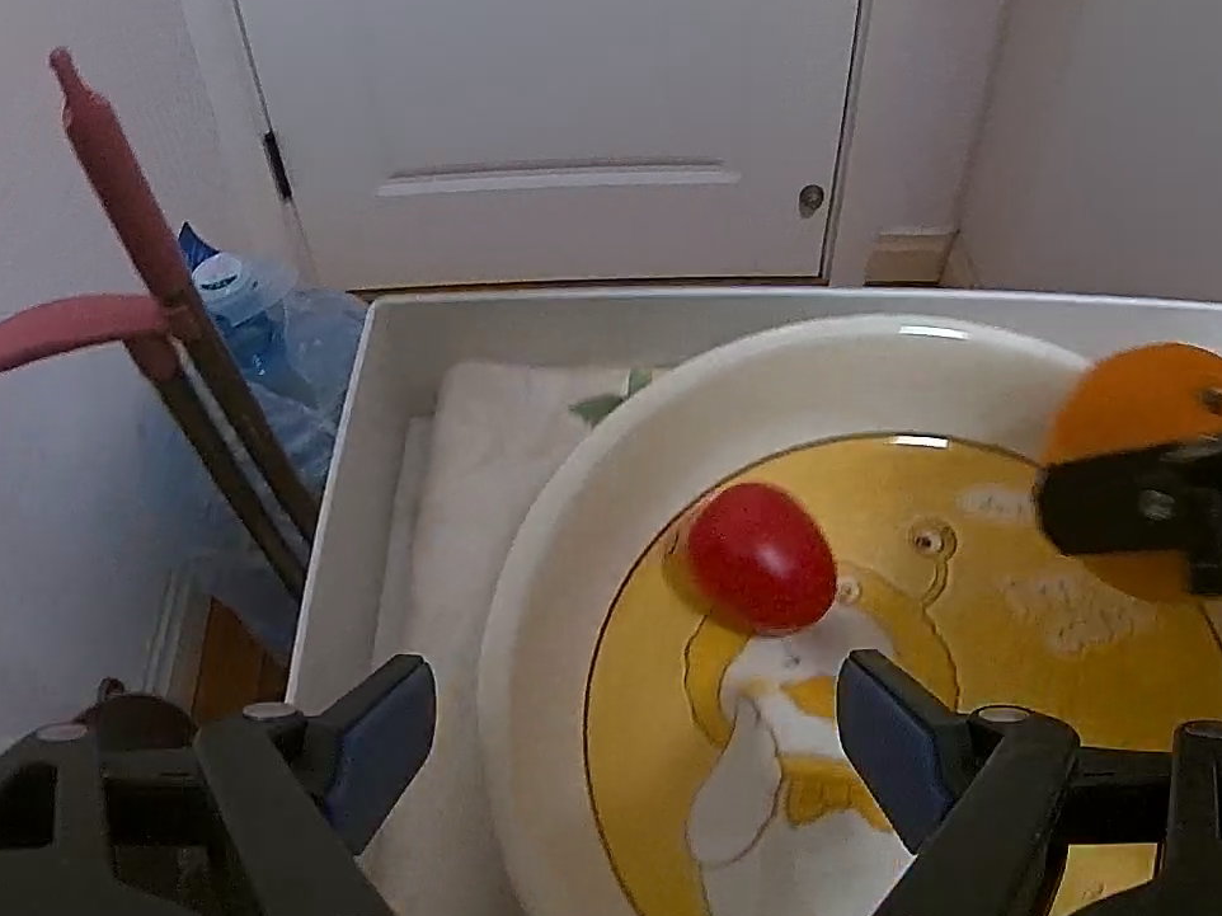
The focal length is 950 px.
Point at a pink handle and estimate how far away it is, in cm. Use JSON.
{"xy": [80, 320], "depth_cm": 35.1}
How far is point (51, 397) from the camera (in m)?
0.76
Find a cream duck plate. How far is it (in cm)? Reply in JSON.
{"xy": [673, 785], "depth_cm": 19.2}
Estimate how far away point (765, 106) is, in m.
1.14
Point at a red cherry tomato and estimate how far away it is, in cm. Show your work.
Pixel: (758, 555)
Edges: (720, 491), (798, 628)
Span in the image = sqrt((798 - 720)**2 + (628 - 491)**2) = 158 px
Physical span ~ 3.5 cm
Distance from the camera = focal length * physical span / span in the image = 950 * 3.5 / 158 = 21.0 cm
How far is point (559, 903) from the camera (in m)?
0.15
